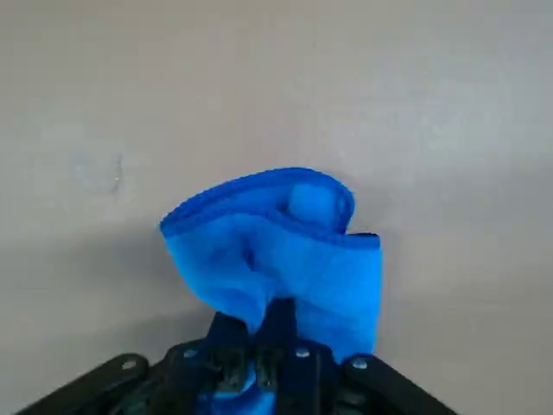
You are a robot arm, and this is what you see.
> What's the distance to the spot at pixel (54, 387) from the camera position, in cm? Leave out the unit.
19.0
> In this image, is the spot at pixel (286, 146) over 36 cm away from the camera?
No.
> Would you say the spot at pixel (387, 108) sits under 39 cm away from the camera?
Yes.
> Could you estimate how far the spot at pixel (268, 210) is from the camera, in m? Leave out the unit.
0.144
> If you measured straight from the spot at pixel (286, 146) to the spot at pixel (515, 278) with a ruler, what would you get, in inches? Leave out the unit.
5.5
